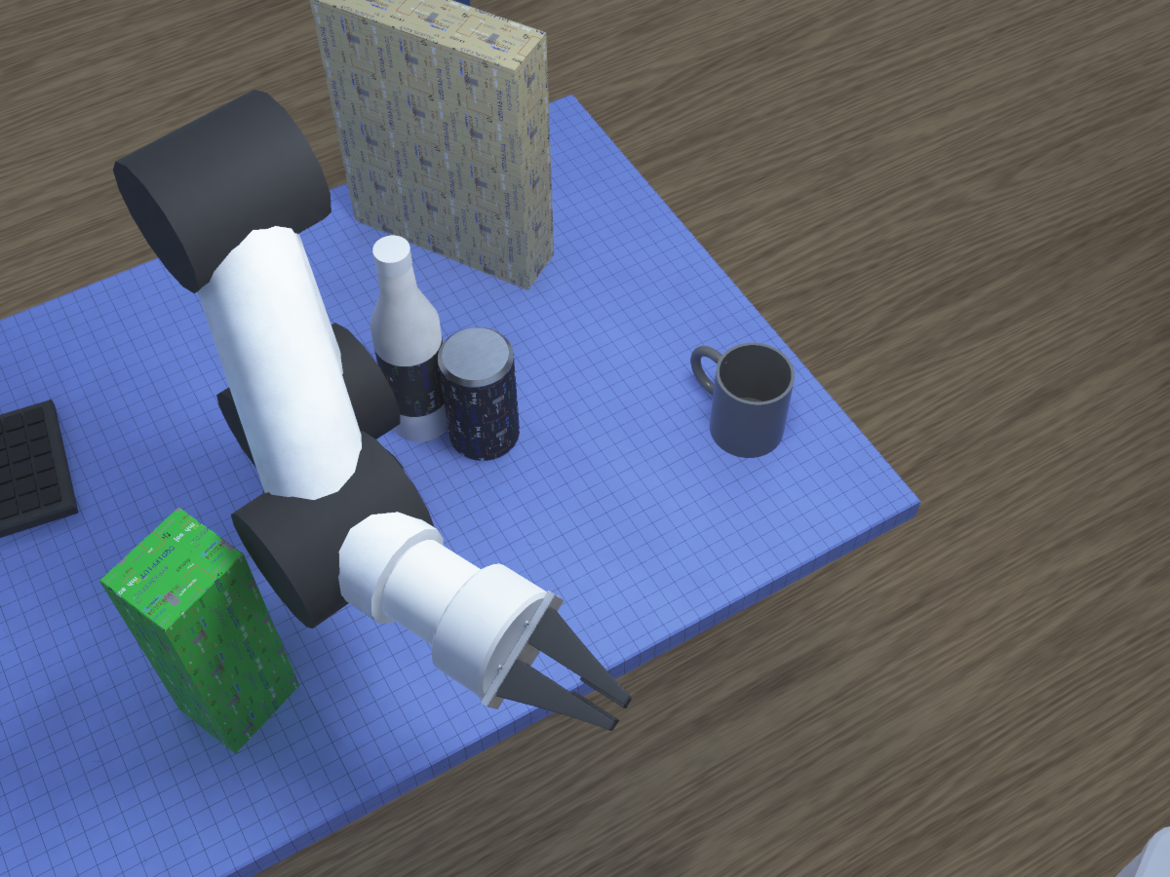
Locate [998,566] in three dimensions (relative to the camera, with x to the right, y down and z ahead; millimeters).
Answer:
(660, 205, 2151)

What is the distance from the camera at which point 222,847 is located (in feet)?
3.427

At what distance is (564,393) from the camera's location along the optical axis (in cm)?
129.4

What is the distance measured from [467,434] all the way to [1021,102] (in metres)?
1.978

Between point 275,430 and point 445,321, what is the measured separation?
1.467 ft

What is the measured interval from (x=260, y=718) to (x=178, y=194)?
0.446 m

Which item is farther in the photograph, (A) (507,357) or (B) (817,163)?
(B) (817,163)

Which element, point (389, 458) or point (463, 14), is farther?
point (463, 14)

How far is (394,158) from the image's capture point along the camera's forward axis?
130.9 centimetres

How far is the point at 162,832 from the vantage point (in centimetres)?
105.1

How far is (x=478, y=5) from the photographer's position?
2961 mm

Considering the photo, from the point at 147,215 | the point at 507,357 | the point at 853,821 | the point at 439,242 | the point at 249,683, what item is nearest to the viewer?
the point at 147,215

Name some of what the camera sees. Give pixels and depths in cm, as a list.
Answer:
- can [480, 393]: 115.9 cm
- box [444, 129]: 123.9 cm

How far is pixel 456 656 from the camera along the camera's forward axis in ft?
2.888

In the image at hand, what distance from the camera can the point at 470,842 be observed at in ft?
6.242

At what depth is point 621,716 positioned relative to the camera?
6.592 ft

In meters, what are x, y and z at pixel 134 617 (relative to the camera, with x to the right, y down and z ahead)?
(-0.316, 0.125, 0.944)

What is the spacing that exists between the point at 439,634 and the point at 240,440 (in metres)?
0.308
